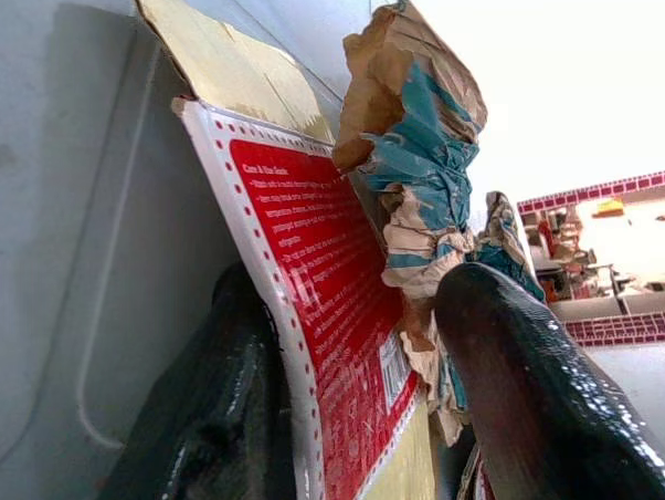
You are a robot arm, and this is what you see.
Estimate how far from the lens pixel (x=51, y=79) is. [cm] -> Approximately 7.2 cm.
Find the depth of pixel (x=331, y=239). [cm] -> Approximately 10.0 cm.
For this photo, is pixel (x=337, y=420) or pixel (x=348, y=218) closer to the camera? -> Pixel (x=337, y=420).
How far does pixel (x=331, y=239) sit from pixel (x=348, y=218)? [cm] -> Approximately 1.7 cm.
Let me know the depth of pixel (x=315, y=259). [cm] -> Approximately 8.8 cm.
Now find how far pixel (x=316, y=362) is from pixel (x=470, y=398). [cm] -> Approximately 2.7 cm.
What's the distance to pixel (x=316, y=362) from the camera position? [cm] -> Approximately 7.5 cm.
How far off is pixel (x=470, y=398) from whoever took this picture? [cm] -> Approximately 7.6 cm.
